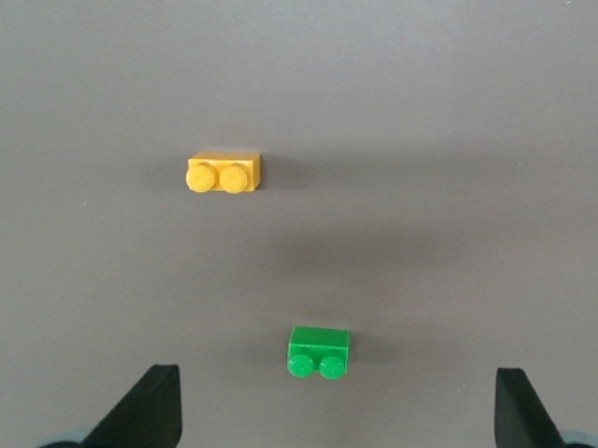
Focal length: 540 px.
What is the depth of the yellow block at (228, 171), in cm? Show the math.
Physical size ≈ 6.7 cm
Endpoints: (187, 170), (260, 173)
Apparent size = √((260 - 187)² + (173 - 170)²) = 73 px
Distance = focal length × physical size / apparent size = 540 × 6.7 / 73 = 49.6 cm
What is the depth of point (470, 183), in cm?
56.5
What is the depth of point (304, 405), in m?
0.62
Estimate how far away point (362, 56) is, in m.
0.53
